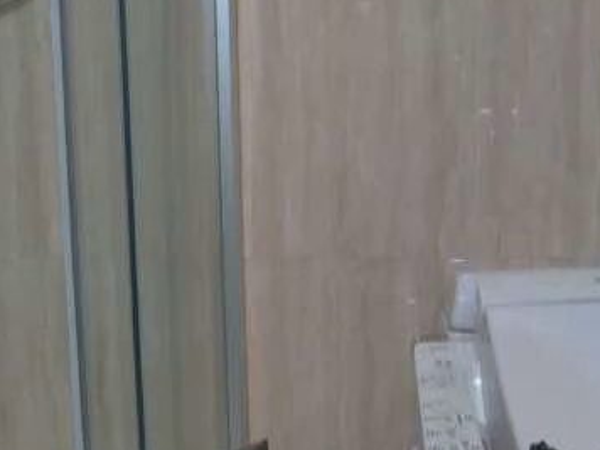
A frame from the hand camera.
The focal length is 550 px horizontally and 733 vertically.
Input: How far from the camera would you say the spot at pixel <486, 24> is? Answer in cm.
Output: Around 99.0 centimetres.
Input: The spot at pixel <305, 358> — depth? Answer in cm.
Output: That's 101.2 centimetres.
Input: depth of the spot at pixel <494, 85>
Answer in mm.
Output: Looks like 987 millimetres.
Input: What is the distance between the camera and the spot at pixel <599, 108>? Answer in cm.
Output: 96.3 centimetres.
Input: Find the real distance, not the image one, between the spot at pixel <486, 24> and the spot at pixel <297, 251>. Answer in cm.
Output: Roughly 46.7 centimetres in a straight line.
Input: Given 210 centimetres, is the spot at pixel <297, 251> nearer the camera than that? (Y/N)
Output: Y
